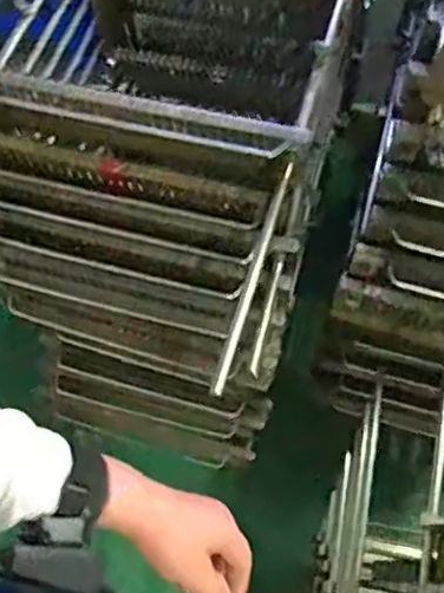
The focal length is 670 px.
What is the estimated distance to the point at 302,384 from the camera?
4.623 feet

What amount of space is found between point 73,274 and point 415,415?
72.9 centimetres

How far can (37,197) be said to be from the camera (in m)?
0.778

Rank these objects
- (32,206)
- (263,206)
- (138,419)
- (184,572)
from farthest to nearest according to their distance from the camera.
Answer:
1. (138,419)
2. (32,206)
3. (263,206)
4. (184,572)

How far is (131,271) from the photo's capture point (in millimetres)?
846

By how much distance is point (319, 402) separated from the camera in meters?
1.399

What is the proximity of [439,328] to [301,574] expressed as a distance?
2.048ft

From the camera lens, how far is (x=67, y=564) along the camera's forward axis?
0.455m

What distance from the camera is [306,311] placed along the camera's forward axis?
1.543 m

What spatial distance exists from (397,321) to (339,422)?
0.471 m

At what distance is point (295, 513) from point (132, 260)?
2.445 ft

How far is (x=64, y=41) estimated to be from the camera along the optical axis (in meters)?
0.994

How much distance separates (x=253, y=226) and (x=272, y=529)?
82.8cm

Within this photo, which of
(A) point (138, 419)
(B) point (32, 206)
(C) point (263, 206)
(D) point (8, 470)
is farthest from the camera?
(A) point (138, 419)

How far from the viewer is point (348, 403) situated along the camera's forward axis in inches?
54.05

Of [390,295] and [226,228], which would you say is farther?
[390,295]

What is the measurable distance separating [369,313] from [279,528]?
1.993 feet

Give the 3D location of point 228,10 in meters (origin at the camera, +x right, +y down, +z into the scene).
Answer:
(0.009, -0.449, 1.041)

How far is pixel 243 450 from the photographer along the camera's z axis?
122.4 cm

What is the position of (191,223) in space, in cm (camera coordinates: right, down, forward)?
(-3.5, -8.3, 76.4)

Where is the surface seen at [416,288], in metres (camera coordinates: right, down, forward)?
(0.242, -0.011, 0.858)

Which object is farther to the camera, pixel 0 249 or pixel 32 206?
pixel 0 249
